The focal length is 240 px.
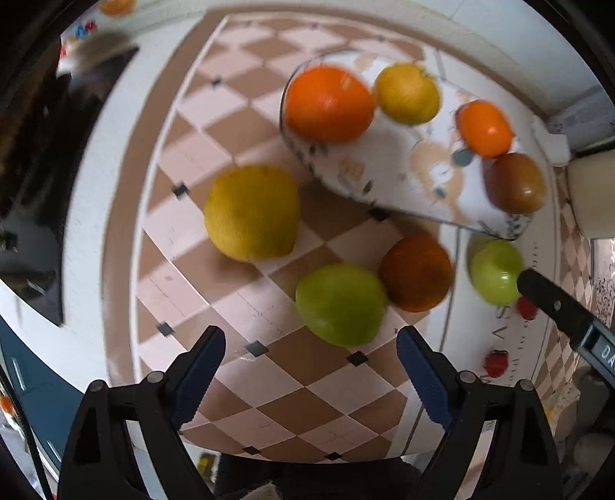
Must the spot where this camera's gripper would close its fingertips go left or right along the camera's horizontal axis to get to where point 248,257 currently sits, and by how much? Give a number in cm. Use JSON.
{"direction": "left", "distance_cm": 3.5}

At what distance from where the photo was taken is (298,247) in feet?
0.574

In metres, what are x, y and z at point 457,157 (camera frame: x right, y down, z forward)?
(0.142, -0.100, 0.177)

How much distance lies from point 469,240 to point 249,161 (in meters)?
0.208

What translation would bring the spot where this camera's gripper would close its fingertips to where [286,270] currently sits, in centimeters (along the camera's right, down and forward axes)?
(-1.7, -2.8, 4.4)

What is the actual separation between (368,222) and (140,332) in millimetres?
220

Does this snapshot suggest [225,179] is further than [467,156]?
No

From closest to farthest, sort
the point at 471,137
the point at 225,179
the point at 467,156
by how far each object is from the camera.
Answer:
the point at 225,179 < the point at 471,137 < the point at 467,156

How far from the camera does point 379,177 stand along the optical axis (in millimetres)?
169

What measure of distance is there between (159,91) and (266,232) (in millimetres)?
221

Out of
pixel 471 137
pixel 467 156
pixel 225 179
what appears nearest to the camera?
pixel 225 179

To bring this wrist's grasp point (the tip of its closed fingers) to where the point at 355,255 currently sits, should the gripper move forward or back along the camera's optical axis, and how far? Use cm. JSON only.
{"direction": "forward", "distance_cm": 4.7}

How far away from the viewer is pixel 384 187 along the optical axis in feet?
0.547

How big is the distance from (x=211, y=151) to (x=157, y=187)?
0.188 ft

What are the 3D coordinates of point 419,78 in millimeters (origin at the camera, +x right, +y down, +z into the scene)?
(81, -135, 120)

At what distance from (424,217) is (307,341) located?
0.128 metres

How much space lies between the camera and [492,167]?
0.512 feet

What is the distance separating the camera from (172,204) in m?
0.168

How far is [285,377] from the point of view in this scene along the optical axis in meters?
0.174

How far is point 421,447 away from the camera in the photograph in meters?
0.184

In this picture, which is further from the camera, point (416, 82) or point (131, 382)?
point (131, 382)

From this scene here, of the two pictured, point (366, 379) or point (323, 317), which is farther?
point (366, 379)

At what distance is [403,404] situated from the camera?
0.597 feet

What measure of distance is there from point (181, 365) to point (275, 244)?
82 millimetres

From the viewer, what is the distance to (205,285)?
17.0 cm

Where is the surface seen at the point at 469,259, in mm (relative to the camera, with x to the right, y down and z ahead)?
(150, -2, 185)

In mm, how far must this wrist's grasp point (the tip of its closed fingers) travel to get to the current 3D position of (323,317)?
9
